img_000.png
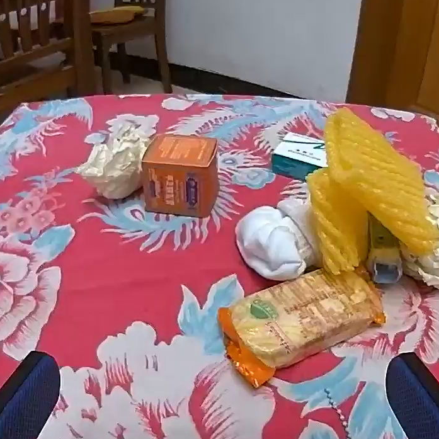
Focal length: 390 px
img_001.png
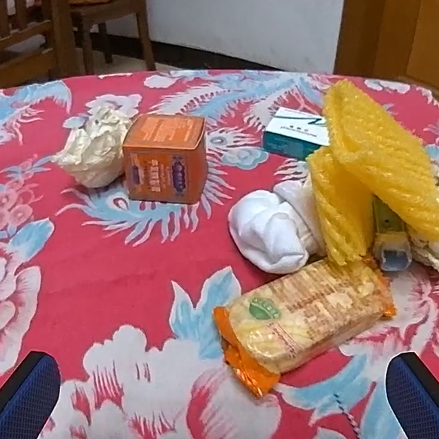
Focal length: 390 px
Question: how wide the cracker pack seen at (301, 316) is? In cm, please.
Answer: 4.2 cm

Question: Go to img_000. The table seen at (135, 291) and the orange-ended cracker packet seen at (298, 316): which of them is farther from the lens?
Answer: the table

